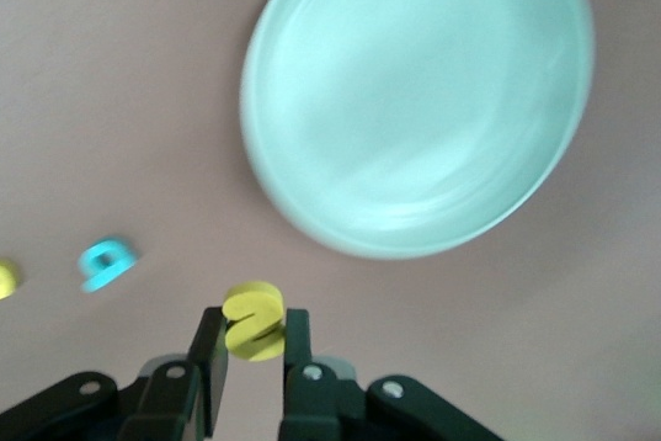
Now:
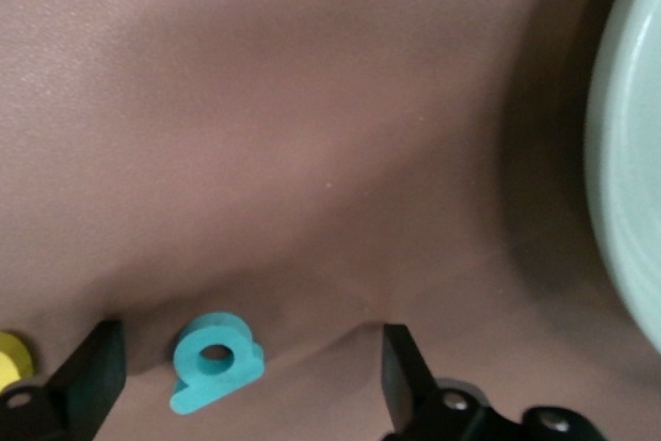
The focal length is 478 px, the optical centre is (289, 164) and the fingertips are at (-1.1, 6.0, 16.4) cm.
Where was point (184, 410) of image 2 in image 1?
[91, 289]
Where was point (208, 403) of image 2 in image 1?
[101, 286]
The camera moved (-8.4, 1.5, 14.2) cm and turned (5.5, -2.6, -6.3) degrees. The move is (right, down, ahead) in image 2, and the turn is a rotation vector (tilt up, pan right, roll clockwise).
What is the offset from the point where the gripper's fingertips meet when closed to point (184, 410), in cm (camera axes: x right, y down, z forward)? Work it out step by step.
Same point in image 1: (91, 289)
Lens distortion: small
Without the rotation = (91, 289) rotated by (-5.5, 2.6, 6.3) degrees = (96, 315)
Shift in y = 315 − 410 = -95 px
Pixels from centre = 315 − 164 = 151 px
Depth = (focal length × move down − pixels from centre × move ahead) ÷ shift = (478 × 1.5 − 151 × 14.2) ÷ (-95) = (717 − 2144.2) ÷ (-95) = -1427.2 ÷ (-95) = 15.0 cm
Right of the camera = (x − centre x) × depth ÷ focal length = (184 − 289) × 15.0 ÷ 478 = -3.3 cm
Down from the camera = (y − centre y) × depth ÷ focal length = (410 − 164) × 15.0 ÷ 478 = 7.7 cm
Offset = (right, down, depth) − fingertips = (-3.3, 7.7, 15.0) − (-1.1, 6.0, 16.4) = (-2.2, 1.7, -1.4) cm
If I closed now, would that point be between the fingertips? maybe
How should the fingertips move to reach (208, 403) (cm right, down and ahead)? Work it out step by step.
Same point in image 1: (101, 286)
Lens distortion: small
Without the rotation = (101, 286) rotated by (-5.5, 2.6, 6.3) degrees = (106, 313)
Shift in x = 106 − 208 = -102 px
Pixels from centre = 106 − 289 = -183 px
Depth = (focal length × move right − pixels from centre × move ahead) ÷ shift = (478 × (-8.4) − (-183) × 14.2) ÷ (-102) = (-4015.2 − (-2598.6)) ÷ (-102) = -1416.6 ÷ (-102) = 13.9 cm
Right of the camera = (x − centre x) × depth ÷ focal length = (208 − 289) × 13.9 ÷ 478 = -2.4 cm
Down from the camera = (y − centre y) × depth ÷ focal length = (403 − 164) × 13.9 ÷ 478 = 7.0 cm
Offset = (right, down, depth) − fingertips = (-2.4, 7.0, 13.9) − (-1.1, 6.0, 16.4) = (-1.3, 1.0, -2.5) cm
If I closed now, would that point be between the fingertips? maybe
